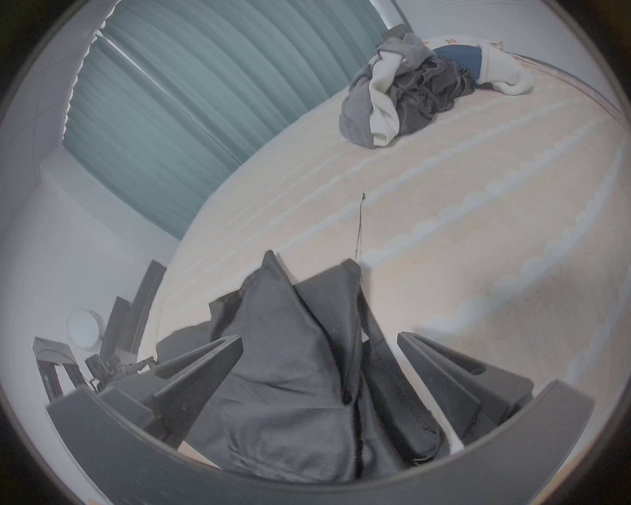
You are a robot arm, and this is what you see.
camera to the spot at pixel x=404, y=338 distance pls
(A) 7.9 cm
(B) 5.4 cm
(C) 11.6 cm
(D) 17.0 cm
(A)
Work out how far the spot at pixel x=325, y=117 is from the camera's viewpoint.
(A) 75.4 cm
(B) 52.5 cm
(B)
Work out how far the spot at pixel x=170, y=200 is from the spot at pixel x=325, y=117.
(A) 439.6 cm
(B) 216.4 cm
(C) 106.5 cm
(B)
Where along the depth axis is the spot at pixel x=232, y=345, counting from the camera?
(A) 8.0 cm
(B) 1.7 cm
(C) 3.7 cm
(A)
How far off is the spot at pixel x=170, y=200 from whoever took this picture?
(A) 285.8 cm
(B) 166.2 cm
(B)
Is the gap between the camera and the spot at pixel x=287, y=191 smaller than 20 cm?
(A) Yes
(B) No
(B)
